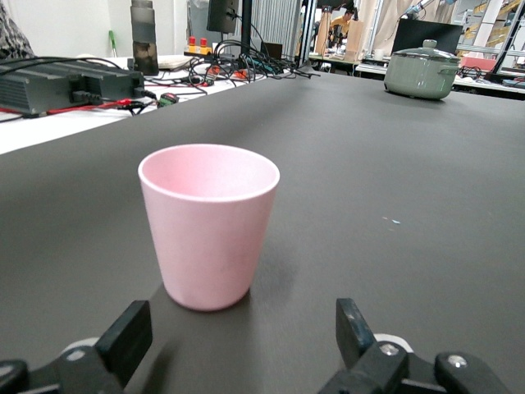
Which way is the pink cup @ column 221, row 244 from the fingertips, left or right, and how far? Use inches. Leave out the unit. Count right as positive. -0.4
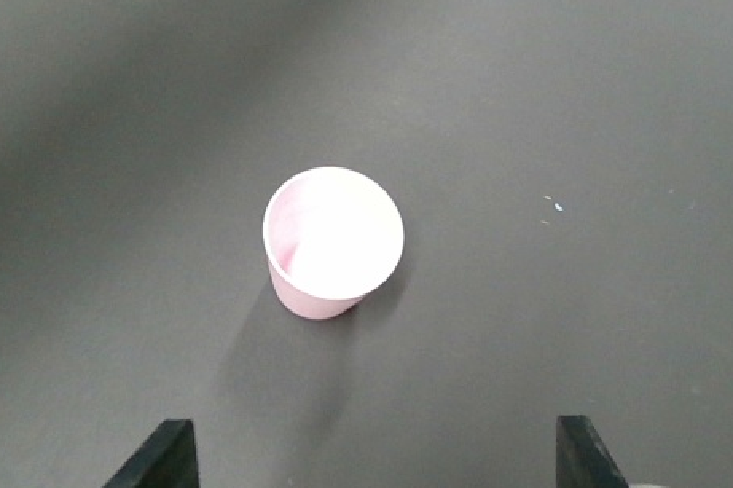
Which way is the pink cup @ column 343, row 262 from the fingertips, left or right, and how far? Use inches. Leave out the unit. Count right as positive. -1.5
